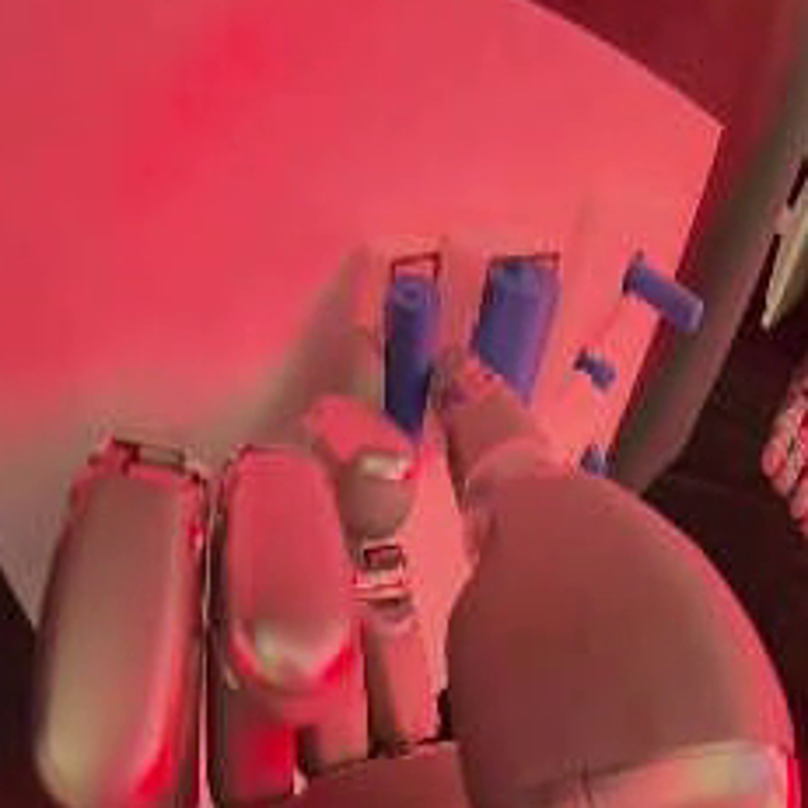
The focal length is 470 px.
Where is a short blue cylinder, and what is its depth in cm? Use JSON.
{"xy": [519, 306], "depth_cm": 14.2}
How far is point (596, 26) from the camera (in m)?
0.135
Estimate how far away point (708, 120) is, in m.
0.224
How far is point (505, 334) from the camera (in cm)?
14.7
